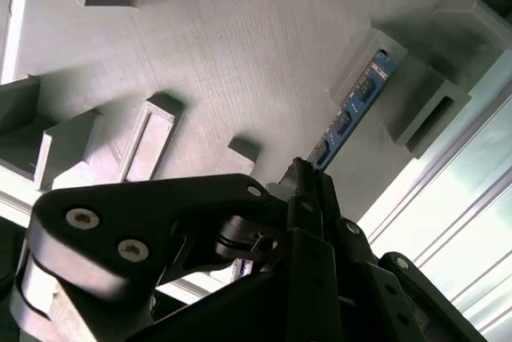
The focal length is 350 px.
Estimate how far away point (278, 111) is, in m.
0.185
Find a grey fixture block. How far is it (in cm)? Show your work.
Position in the image: (161, 111)
Endpoints: (131, 134), (165, 147)
Span in pixels = √((165 − 131)² + (147 − 134)²) = 36 px
Real span ≈ 1.8 cm
Depth = focal length × real span ÷ span in pixels = 350 × 1.8 ÷ 36 = 17.5 cm
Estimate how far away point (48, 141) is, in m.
0.161
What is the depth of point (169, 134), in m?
0.187
